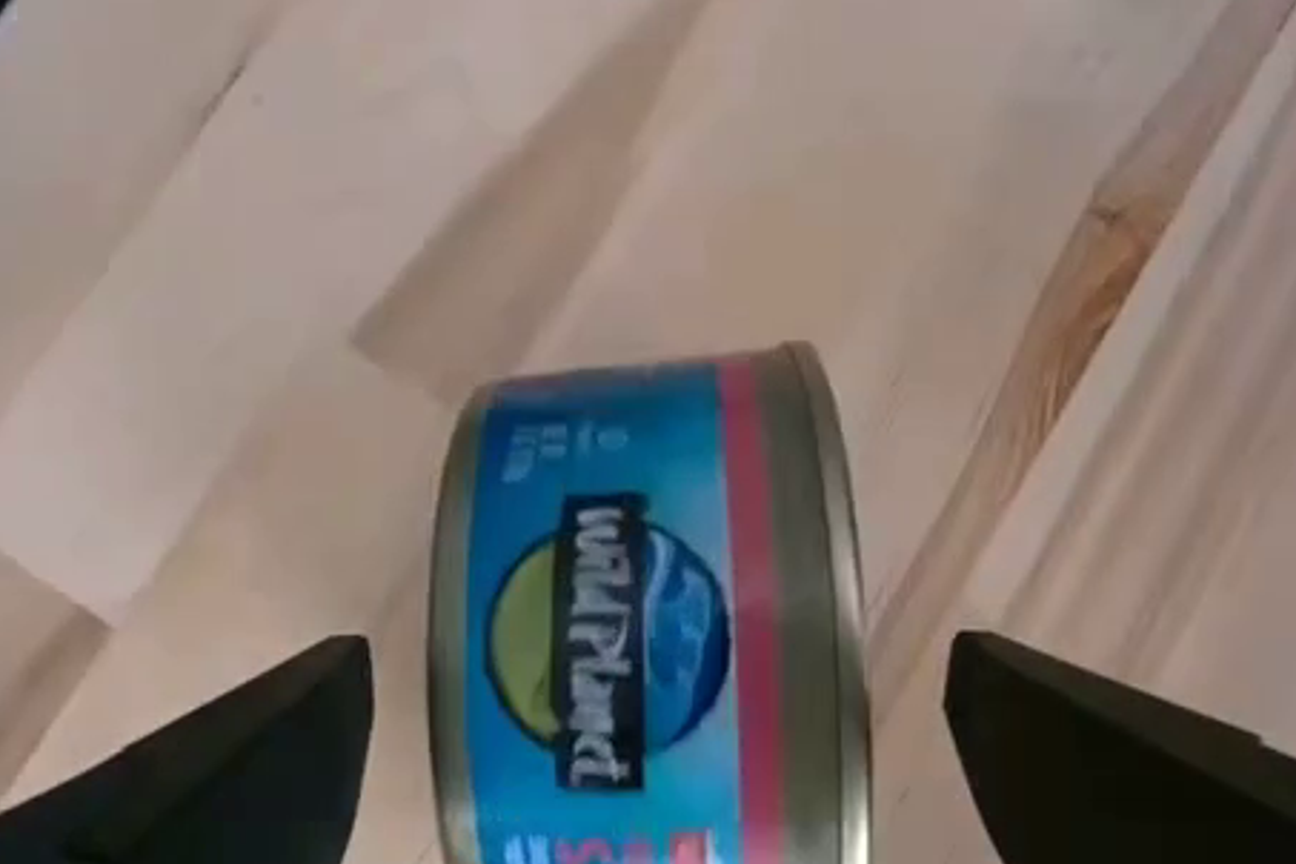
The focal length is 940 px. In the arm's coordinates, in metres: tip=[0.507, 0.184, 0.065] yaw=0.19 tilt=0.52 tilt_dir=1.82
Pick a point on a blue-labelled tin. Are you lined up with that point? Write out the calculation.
Blue-labelled tin: at (636, 670)
Spot straight below the gripper: (674, 672)
Offset right in the image ≈ -0.005 m
Offset up in the image ≈ 0.000 m
Image right, in the arm's axes = (cos(yaw), sin(yaw)) = (cos(0.19), sin(0.19)) = (0.982, 0.189)
Image up, in the arm's axes = (-sin(yaw), cos(yaw)) = (-0.189, 0.982)
Move = offset right × image right + offset up × image up = -0.005 × (0.982, 0.189) + 0.000 × (-0.189, 0.982) = (-0.005, -0.001) m
Target = tip + move = (0.507, 0.184) + (-0.005, -0.001) = (0.502, 0.183) m
Distance to move = √((-0.005)² + (-0.001)²) = 0.005 m
Lined up (within 0.02 m)? 0.005 < 0.02, so yes
